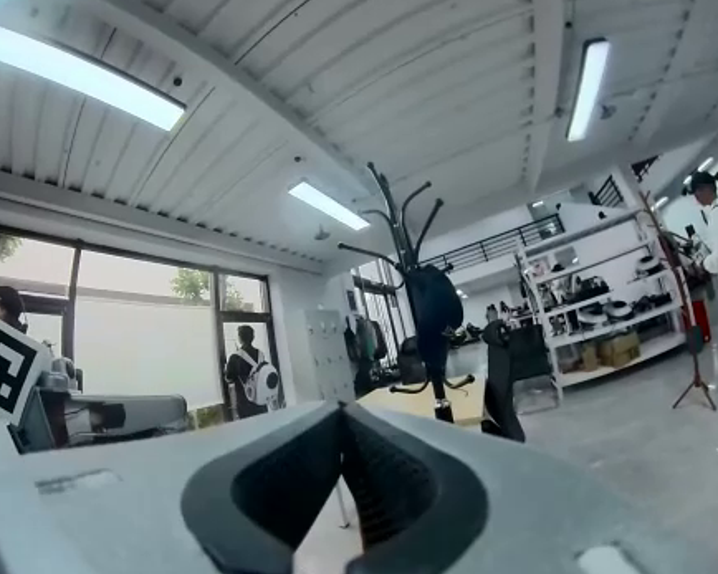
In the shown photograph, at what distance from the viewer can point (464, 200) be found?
3382 millimetres

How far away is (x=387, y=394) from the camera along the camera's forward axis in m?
1.905

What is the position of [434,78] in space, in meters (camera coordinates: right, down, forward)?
(0.566, -1.524, 1.477)

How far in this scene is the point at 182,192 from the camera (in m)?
2.006

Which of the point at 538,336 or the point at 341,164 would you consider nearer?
the point at 341,164

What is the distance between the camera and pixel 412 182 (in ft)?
9.080

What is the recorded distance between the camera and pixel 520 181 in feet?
10.029

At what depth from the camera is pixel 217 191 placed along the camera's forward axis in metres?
2.147

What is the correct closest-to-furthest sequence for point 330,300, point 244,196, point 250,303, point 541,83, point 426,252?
1. point 541,83
2. point 244,196
3. point 250,303
4. point 330,300
5. point 426,252

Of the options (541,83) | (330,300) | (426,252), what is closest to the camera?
(541,83)

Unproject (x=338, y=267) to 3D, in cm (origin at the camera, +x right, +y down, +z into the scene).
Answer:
(-37.3, -35.8, 449.0)

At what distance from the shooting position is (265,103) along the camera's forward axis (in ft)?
4.220

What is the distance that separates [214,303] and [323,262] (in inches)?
84.28

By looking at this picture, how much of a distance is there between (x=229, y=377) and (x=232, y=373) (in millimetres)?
85

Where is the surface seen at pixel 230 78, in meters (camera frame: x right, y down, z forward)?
(-0.713, -1.176, 1.056)

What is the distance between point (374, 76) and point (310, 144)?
0.680m

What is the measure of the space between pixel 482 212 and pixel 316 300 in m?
2.988

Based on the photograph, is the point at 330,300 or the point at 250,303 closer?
the point at 250,303

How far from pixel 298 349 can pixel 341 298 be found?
1.784m

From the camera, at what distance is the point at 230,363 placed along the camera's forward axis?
280.6 cm

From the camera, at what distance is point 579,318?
262.1cm

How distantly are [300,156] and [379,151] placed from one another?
2.445ft

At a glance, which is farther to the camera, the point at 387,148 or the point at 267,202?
the point at 267,202
